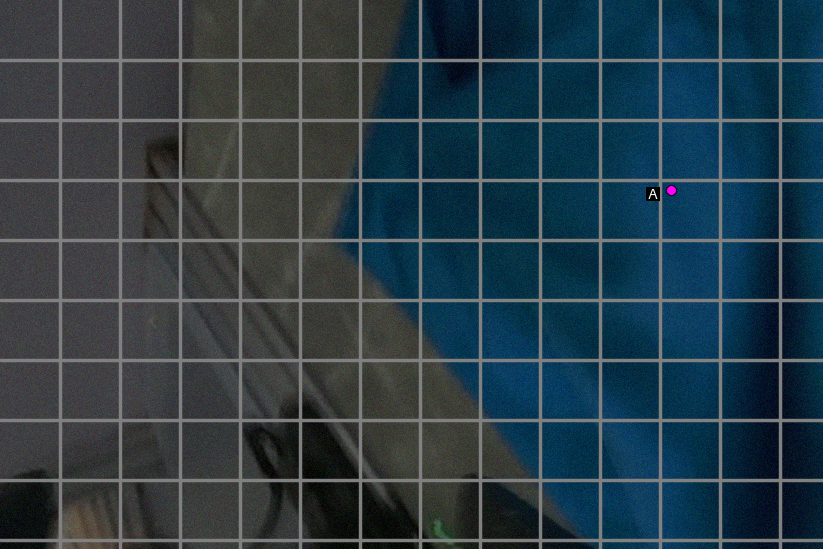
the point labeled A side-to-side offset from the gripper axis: 4.1 inches right
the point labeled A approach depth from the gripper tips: 4.0 inches
